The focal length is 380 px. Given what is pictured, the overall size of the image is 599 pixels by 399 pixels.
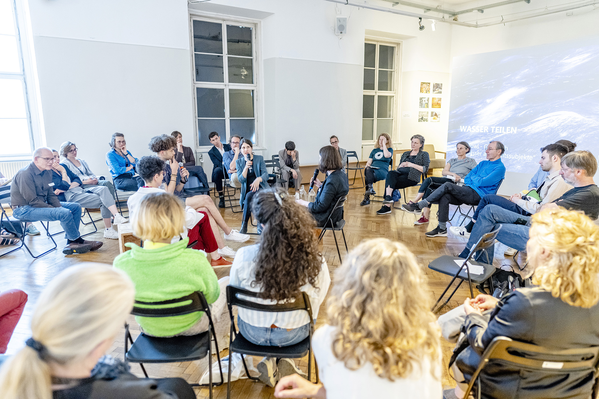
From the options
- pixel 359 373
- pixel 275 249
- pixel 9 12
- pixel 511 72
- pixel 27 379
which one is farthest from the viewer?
pixel 511 72

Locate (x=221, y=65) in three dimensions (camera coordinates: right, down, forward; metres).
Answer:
(-1.62, -2.80, 7.96)

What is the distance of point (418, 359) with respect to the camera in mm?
1091

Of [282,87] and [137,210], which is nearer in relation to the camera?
[137,210]

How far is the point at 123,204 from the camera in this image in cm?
674

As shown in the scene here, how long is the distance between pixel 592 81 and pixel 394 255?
24.5ft

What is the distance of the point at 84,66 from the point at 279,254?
5.99 m

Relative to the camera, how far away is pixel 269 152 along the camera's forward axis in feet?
28.1

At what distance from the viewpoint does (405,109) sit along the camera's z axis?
34.5 feet

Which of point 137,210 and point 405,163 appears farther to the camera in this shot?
point 405,163

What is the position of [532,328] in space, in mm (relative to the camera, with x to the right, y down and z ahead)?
(853, 471, 1395)

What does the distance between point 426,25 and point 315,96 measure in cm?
396

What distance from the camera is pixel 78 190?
5023mm

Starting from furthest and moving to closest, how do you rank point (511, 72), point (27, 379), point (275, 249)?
point (511, 72) > point (275, 249) > point (27, 379)

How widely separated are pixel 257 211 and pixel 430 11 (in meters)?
9.68

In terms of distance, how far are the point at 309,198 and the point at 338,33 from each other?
488 cm

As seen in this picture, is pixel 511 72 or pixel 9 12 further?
pixel 511 72

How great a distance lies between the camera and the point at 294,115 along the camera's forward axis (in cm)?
841

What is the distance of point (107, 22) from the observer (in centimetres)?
620

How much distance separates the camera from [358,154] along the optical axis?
9.69 metres

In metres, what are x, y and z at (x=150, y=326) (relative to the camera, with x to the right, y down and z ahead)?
(-0.74, 0.63, 1.90)

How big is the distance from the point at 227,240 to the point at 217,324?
8.40ft

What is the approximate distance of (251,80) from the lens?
841 cm
